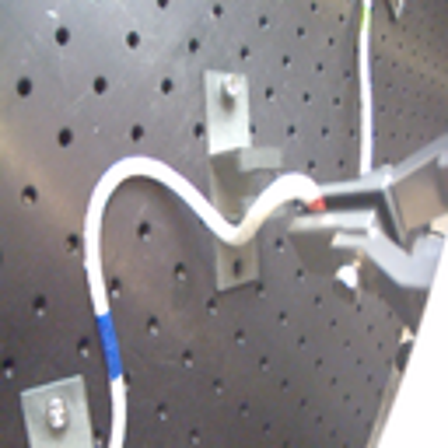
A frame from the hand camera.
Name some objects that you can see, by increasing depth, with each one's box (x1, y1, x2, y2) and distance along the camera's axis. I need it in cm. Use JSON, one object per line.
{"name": "gray metal bracket", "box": [21, 374, 94, 448], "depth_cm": 13.2}
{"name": "gray metal bracket", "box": [203, 70, 284, 290], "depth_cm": 16.5}

